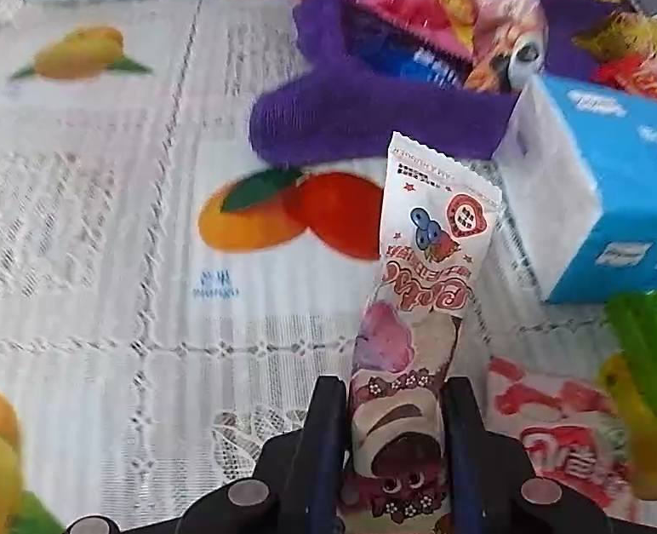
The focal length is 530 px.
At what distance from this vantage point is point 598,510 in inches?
2.56

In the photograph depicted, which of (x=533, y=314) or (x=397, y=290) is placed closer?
(x=397, y=290)

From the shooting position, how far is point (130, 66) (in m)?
0.27

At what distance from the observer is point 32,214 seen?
197 millimetres

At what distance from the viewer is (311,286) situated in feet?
0.64

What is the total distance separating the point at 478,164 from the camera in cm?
25.1

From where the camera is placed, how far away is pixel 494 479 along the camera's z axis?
77 millimetres

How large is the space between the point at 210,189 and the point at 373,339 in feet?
0.43

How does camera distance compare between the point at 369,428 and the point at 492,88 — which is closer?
the point at 369,428

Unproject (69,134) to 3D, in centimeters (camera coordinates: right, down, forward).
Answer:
(-12.8, -6.3, 22.8)

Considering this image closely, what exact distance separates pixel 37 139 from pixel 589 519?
0.26 meters

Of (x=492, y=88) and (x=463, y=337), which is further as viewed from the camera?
(x=492, y=88)

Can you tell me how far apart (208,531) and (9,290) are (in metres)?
0.15

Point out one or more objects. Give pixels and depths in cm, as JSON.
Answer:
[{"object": "purple towel", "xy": [367, 111], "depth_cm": 22.4}, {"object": "red-and-white packet", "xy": [562, 435], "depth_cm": 14.1}, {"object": "blue tissue pack", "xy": [655, 187], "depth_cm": 17.0}, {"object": "long white-and-pink snack packet", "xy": [430, 256], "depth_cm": 11.7}, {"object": "fruit-print tablecloth", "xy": [60, 222], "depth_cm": 19.7}]

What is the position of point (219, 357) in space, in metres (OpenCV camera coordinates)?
(-0.037, 0.030, 0.172)

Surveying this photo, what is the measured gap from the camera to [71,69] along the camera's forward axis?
0.26 metres

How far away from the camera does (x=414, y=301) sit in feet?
0.37

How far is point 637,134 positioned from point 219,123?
19.2 cm
